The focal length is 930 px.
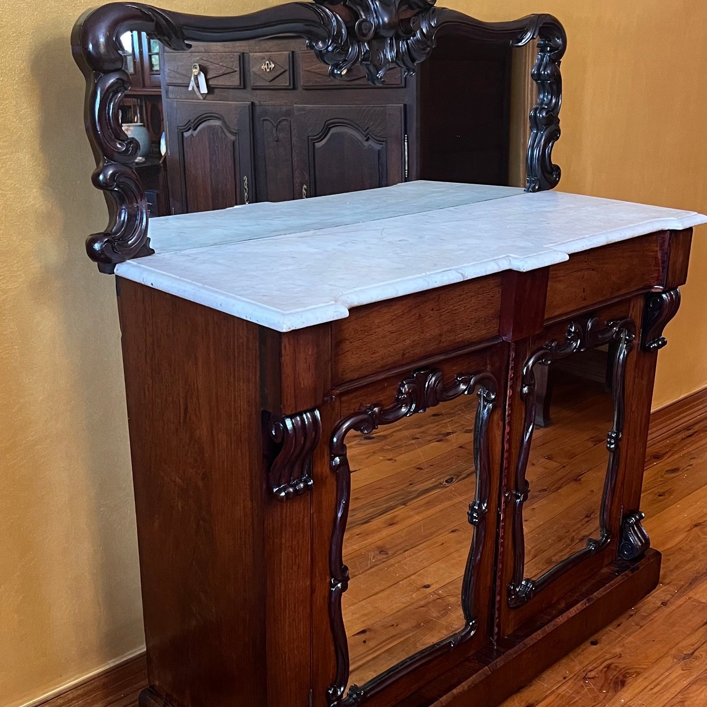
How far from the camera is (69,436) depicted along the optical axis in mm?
1661

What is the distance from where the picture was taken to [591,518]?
6.65 ft

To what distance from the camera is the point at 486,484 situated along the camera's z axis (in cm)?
169

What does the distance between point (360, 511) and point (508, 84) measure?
104 cm

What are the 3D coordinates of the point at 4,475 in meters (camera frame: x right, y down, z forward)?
(-0.59, 0.21, 1.60)

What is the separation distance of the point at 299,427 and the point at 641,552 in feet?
3.97

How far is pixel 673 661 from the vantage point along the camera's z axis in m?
2.00

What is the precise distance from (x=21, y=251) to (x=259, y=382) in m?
0.51

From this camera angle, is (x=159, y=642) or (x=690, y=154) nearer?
(x=159, y=642)

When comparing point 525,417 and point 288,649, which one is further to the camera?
point 525,417

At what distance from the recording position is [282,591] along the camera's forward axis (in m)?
1.40

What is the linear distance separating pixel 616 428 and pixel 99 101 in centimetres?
124

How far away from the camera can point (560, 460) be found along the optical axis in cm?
188

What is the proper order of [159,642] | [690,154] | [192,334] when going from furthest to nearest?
[690,154] > [159,642] > [192,334]

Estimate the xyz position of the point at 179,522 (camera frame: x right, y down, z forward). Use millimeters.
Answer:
(-288, 280, 1541)

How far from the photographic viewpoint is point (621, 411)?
6.52ft

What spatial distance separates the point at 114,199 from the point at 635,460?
129 centimetres

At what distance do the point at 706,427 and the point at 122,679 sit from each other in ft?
7.23

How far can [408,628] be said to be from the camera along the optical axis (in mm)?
1665

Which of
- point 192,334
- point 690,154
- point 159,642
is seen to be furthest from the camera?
point 690,154

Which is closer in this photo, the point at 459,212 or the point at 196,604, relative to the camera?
the point at 196,604

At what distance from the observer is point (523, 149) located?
2110 mm

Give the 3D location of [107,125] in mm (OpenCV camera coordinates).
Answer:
(-366, -340, 1412)
